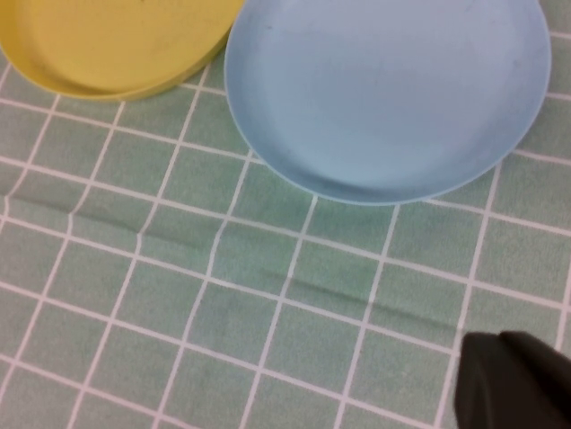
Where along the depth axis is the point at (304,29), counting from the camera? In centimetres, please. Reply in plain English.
The point at (304,29) lies at roughly 36.1 centimeters from the camera.
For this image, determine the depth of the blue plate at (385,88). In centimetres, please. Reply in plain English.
From where the picture was taken, the blue plate at (385,88) is about 34.1 centimeters away.
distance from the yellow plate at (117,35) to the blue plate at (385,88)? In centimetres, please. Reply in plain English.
The 3D distance between the yellow plate at (117,35) and the blue plate at (385,88) comes to 18.8 centimeters.
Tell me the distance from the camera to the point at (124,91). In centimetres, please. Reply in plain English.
The camera is separated from the point at (124,91) by 36.5 centimeters.
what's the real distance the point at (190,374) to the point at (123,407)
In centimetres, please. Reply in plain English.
The 3D distance between the point at (190,374) and the point at (123,407) comes to 4.3 centimeters.
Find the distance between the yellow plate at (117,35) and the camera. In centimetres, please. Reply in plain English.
The camera is separated from the yellow plate at (117,35) by 37.8 centimeters.
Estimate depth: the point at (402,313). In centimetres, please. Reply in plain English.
The camera is separated from the point at (402,313) by 30.3 centimeters.
